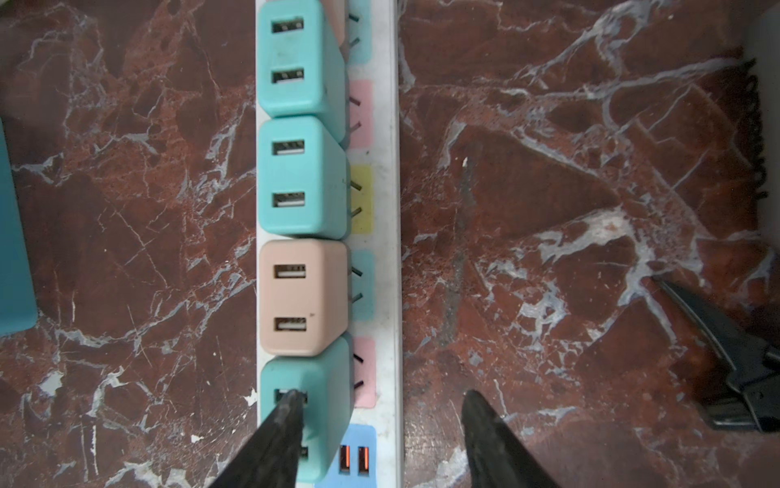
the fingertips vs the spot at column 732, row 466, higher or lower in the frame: Higher.
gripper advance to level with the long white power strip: 11 centimetres.
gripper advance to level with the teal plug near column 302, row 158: 4 centimetres.
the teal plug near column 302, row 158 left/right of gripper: Left.
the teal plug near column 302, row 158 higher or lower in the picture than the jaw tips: Higher.
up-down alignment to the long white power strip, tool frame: Up: 10 centimetres.
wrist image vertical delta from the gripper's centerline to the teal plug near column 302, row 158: Up: 7 centimetres.
